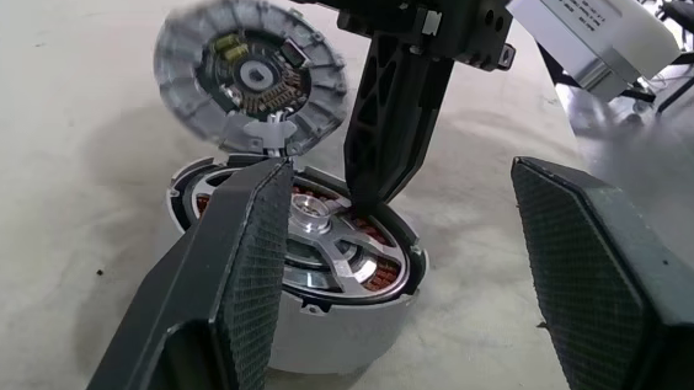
Hey, how wide's the lid @ x=249, y=76? In inches, please. Answer in a sentence.
My estimate is 3.1 inches.

Estimate depth: the lid @ x=249, y=76. In inches, please. Tell me briefly.
7.7 inches or so.

